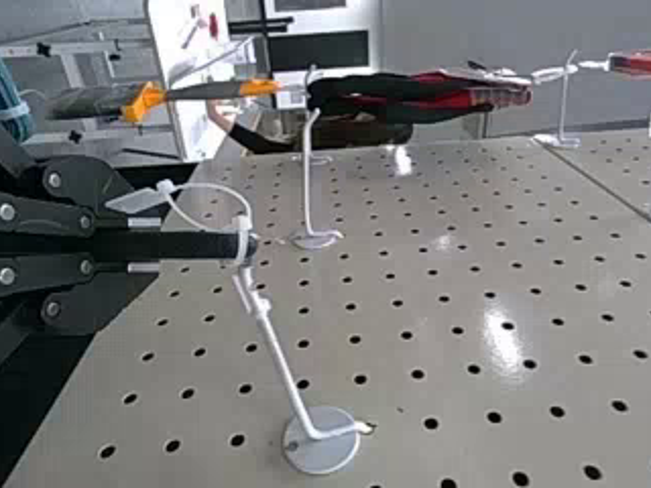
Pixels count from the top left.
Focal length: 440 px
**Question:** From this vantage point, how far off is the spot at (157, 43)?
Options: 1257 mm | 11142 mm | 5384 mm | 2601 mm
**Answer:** 1257 mm

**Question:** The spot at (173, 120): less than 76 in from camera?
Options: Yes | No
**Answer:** Yes

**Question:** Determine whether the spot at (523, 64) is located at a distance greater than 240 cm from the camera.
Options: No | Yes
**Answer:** Yes

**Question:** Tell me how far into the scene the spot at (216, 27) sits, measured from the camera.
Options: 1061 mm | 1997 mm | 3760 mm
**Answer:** 1997 mm

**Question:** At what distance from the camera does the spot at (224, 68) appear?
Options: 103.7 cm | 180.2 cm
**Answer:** 180.2 cm

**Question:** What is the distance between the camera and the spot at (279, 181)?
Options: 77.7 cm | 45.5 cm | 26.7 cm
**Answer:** 45.5 cm

